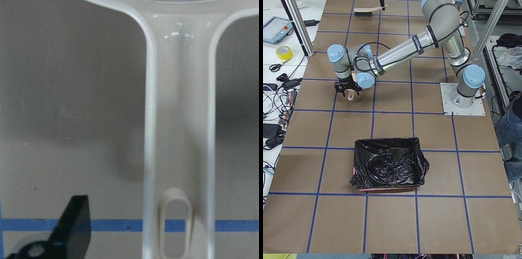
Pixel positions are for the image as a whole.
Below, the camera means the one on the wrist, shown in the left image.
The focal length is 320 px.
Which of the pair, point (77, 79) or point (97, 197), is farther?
point (97, 197)

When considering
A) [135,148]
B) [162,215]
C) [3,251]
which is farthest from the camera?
[3,251]

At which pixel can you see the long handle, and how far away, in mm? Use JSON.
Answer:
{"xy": [179, 164], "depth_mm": 190}

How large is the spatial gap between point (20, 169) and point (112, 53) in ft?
0.327

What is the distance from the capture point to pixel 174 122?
18.6 cm

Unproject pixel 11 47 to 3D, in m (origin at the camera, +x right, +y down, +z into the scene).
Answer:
(-0.073, -0.051, 0.204)

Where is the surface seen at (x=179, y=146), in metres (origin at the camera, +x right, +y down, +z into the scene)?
(0.029, 0.010, 0.188)

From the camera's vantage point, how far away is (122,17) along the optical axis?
19.8cm

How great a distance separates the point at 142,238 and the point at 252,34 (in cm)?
16.2

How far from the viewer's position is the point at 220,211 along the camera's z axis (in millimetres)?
233

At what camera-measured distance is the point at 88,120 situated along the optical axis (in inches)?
8.48

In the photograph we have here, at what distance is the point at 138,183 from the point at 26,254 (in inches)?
5.25

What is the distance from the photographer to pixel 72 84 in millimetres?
209

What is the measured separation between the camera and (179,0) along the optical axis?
189 millimetres

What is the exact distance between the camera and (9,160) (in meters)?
0.223

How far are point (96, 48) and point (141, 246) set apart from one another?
0.145 meters

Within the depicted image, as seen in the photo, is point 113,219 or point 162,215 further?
point 113,219

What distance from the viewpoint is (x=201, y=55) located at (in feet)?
0.579
